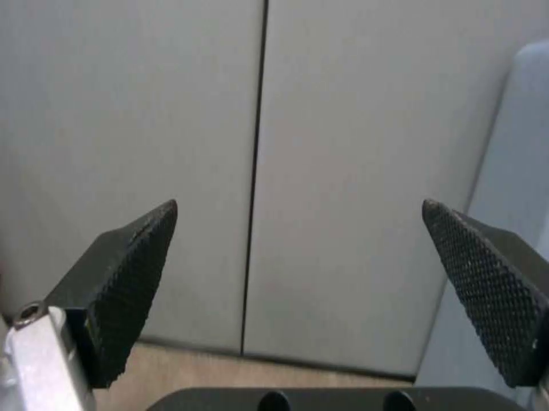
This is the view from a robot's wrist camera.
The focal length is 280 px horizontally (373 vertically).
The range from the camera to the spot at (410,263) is 58 cm.
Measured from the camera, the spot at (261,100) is 50 cm away.
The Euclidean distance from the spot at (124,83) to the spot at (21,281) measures 44 cm.
